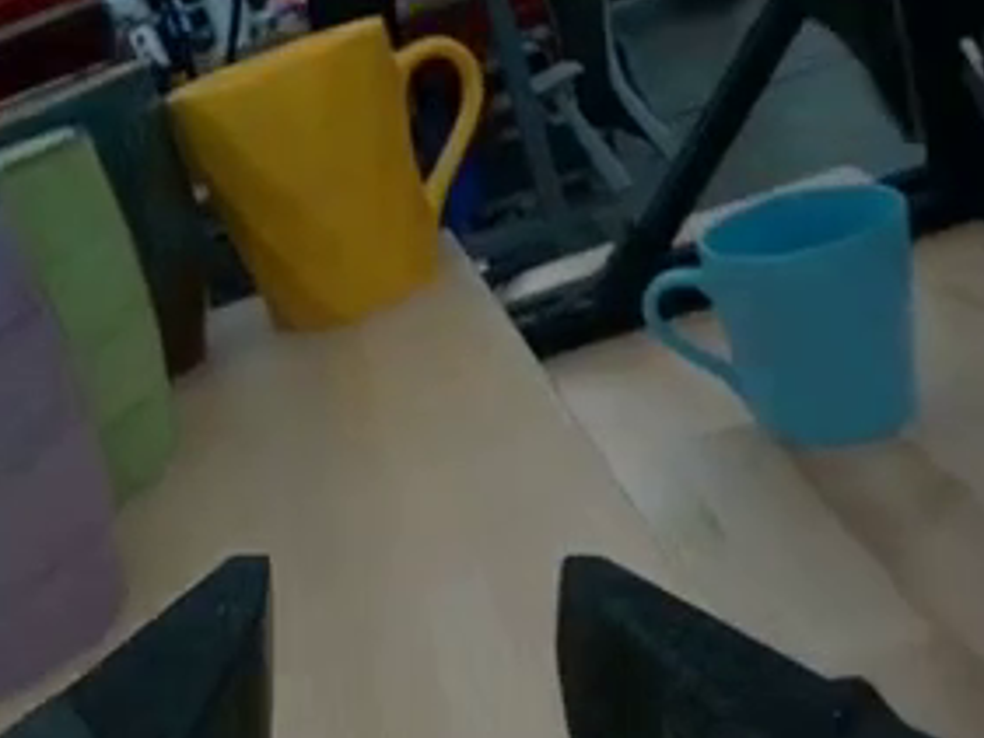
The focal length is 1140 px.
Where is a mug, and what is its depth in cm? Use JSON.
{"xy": [803, 257], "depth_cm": 47.2}
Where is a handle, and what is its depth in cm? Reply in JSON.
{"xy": [439, 47], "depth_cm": 44.2}
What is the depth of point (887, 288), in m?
0.482
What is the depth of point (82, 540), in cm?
26.1
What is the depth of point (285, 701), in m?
0.215
